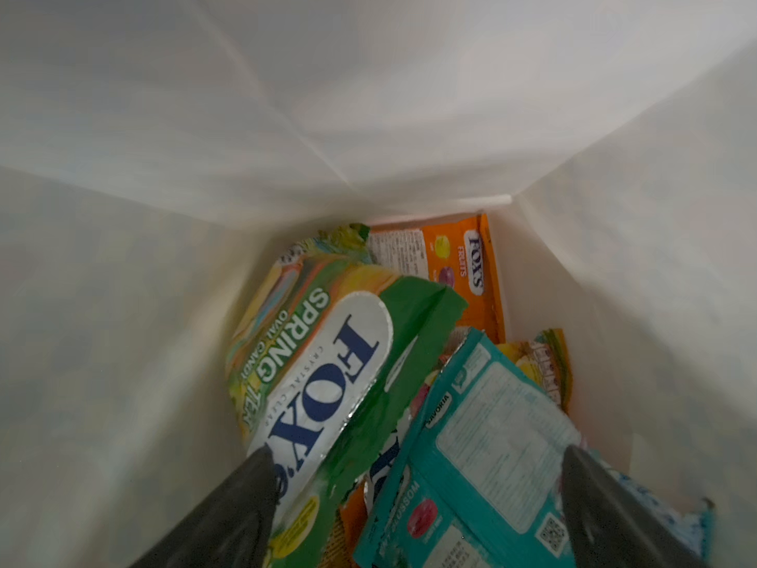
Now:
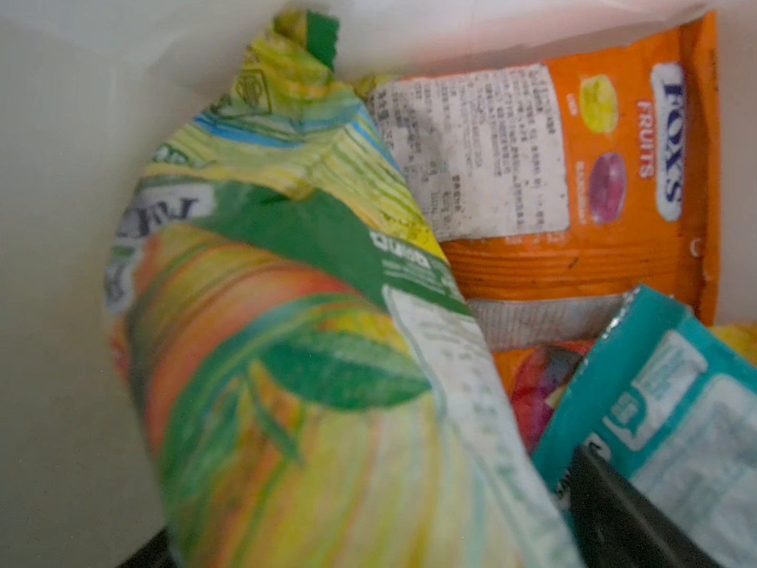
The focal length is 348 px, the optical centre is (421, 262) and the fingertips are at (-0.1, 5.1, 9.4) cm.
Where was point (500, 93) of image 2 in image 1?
[401, 241]
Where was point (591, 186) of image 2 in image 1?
[439, 279]
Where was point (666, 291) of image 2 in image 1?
[479, 327]
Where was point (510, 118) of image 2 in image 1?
[405, 251]
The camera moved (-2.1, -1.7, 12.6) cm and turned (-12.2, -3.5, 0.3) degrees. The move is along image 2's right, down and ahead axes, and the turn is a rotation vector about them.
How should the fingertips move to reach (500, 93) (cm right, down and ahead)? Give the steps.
In image 1: (401, 241)
Lens distortion: small
Corrected for the turn = (401, 241) rotated by (12.2, 3.5, -0.3) degrees = (422, 165)
Shift in x = 422 - 500 = -78 px
Pixels from centre = 422 - 421 = 1 px
Depth = (focal length × move right - pixels from centre × move ahead) / shift = (348 × (-2.1) - 1 × 12.6) / (-78) = (-730.8 - 12.6) / (-78) = -743.4 / (-78) = 9.5 cm
Right of the camera ≈ 2.2 cm
Down from the camera ≈ -4.4 cm
Offset = (right, down, depth) - fingertips = (2.2, -4.4, 9.5) - (-0.1, 5.1, 9.4) = (2.3, -9.5, 0.1) cm
Between the fingers? no
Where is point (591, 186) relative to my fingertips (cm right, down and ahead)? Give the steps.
In image 1: (439, 279)
Lens distortion: small
Corrected for the turn = (439, 279) rotated by (12.2, 3.5, -0.3) degrees = (461, 204)
Shift in x = 461 - 591 = -130 px
Pixels from centre = 461 - 421 = 40 px
Depth = (focal length × move right - pixels from centre × move ahead) / shift = (348 × (-2.1) - 40 × 12.6) / (-130) = (-730.8 - 504) / (-130) = -1234.8 / (-130) = 9.5 cm
Right of the camera = (x - centre x) × depth / focal length = (591 - 421) × 9.5 / 348 = 4.6 cm
Down from the camera = (y - centre y) × depth / focal length = (186 - 262) × 9.5 / 348 = -2.1 cm
Offset = (right, down, depth) - fingertips = (4.6, -2.1, 9.5) - (-0.1, 5.1, 9.4) = (4.7, -7.2, 0.1) cm
Between the fingers? no
